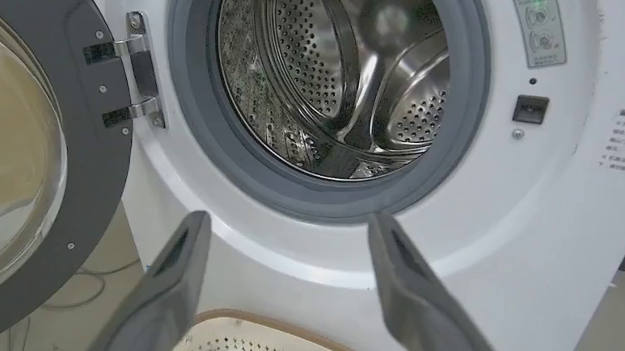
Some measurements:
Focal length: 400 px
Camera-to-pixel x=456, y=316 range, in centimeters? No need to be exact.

~8 cm

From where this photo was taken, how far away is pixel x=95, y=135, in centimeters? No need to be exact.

~43 cm

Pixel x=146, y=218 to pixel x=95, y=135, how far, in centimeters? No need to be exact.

~20 cm

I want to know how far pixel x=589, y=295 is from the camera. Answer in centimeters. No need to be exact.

~36 cm

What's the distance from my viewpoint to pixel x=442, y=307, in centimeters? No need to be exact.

~8 cm

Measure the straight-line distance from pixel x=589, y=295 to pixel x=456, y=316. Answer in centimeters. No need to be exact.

~37 cm

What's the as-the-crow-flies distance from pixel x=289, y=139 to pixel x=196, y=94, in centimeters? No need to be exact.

~32 cm

